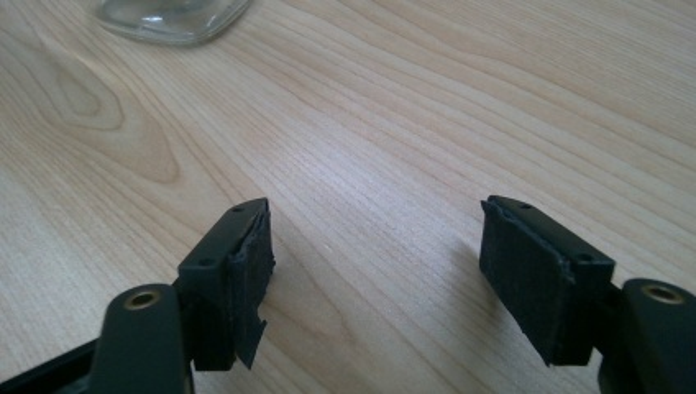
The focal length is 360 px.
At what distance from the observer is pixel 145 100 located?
144 millimetres

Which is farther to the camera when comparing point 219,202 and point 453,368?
point 219,202

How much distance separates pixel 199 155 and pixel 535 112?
0.426ft

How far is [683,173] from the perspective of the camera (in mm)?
124

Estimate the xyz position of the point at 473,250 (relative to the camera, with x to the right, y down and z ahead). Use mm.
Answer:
(39, 17, 112)

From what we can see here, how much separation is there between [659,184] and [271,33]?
16.5 centimetres

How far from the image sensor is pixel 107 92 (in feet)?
0.48

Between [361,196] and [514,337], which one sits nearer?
[514,337]

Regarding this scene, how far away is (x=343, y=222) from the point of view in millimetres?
117

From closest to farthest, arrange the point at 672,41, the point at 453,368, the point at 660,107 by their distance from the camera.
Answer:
the point at 453,368 → the point at 660,107 → the point at 672,41

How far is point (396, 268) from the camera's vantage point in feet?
0.36

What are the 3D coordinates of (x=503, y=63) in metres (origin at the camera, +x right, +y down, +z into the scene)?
(0.067, -0.058, 0.154)

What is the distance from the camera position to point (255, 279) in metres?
0.08

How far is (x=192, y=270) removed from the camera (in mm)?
61

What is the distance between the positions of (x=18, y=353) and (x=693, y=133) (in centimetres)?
23.2

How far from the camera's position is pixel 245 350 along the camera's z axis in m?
0.07

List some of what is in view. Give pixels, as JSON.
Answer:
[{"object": "glass jar", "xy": [173, 17]}]

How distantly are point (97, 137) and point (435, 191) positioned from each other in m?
0.13
